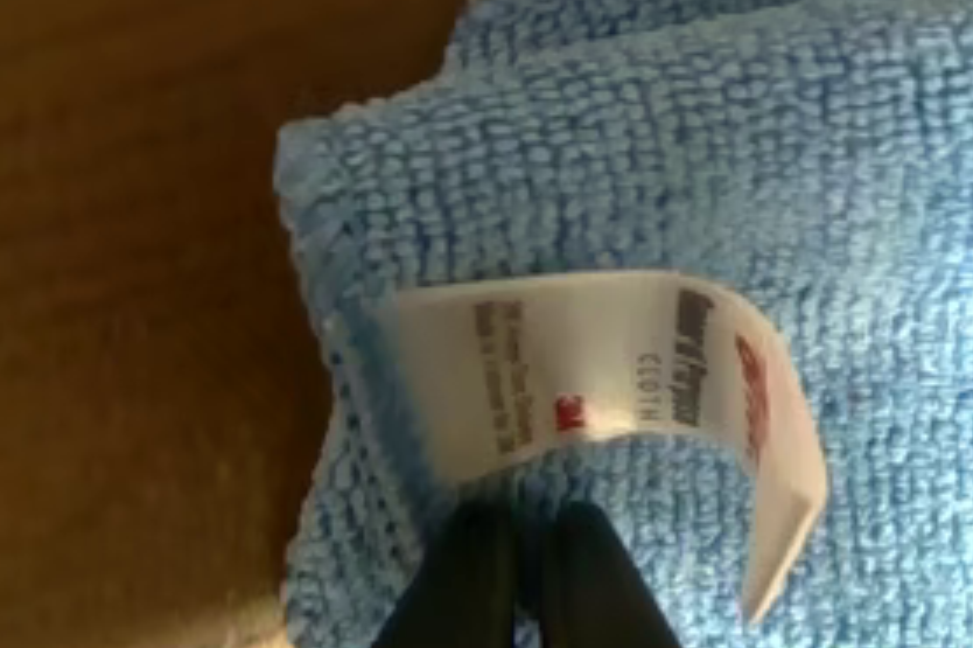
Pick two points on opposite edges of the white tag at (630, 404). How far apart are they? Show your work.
Actual span ≈ 4.0 cm
Opposite edges: (397, 294), (825, 496)
Span in the image = sqrt((825 - 397)^2 + (496 - 294)^2) = 473 px
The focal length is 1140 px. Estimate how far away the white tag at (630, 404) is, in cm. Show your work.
Depth = focal length * actual span / span in the image = 1140 * 4.0 / 473 = 9.6 cm
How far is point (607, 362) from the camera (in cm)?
9.3
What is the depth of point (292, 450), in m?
0.10
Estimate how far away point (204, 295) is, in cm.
9.4
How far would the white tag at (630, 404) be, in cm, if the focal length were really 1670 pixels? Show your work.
Depth = focal length * actual span / span in the image = 1670 * 4.0 / 473 = 14.1 cm
